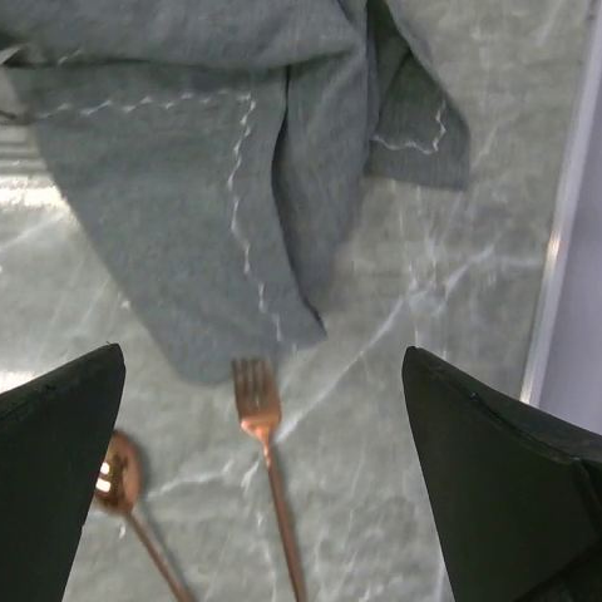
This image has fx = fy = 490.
Quick one: in the image, is the cloth at (211, 131) down or up from the copper fork at (256, 389)?
up
I need the copper spoon at (116, 494) at the cloth at (211, 131). Do I move it left or right in the picture?
right
In image coordinates, must the copper fork at (256, 389) move up or down to reach the copper spoon at (116, 494)?
down
Moving the copper fork at (256, 389) horizontally to reach the copper spoon at (116, 494): right or left?
left
